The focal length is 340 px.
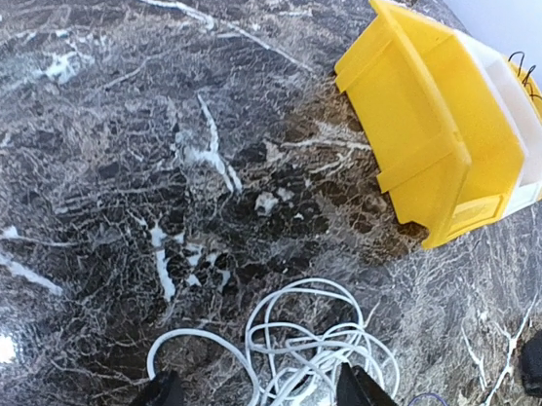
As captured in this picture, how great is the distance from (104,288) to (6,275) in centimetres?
5.2

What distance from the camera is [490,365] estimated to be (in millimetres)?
233

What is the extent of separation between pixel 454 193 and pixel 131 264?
18.6 cm

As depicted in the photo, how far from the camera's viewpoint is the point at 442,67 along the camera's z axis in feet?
0.899

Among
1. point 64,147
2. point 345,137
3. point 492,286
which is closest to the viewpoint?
point 64,147

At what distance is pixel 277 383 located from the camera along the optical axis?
0.526 feet

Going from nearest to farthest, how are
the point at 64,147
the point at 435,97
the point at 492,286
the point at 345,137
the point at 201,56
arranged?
the point at 64,147, the point at 435,97, the point at 201,56, the point at 345,137, the point at 492,286

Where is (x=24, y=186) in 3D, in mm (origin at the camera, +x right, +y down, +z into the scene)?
(-128, -9, 142)

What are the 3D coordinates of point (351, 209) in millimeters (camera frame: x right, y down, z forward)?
(55, 5, 223)

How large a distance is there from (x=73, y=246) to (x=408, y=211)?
21.3 cm

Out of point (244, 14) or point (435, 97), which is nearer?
point (435, 97)

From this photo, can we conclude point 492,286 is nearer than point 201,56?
No

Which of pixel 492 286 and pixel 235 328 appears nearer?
pixel 235 328

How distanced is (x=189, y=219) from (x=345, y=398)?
0.126m

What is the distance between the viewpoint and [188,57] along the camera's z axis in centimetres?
21.6

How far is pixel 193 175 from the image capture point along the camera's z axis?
0.185 metres

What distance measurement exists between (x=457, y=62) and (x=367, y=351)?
0.848ft

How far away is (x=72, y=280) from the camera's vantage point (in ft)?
0.453

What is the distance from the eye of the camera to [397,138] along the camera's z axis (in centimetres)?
22.5

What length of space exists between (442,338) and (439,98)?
0.564 ft

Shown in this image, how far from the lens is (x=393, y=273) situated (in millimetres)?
219

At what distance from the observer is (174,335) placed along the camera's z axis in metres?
0.149

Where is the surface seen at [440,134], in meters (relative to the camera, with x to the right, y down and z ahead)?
(0.103, -0.041, 0.183)
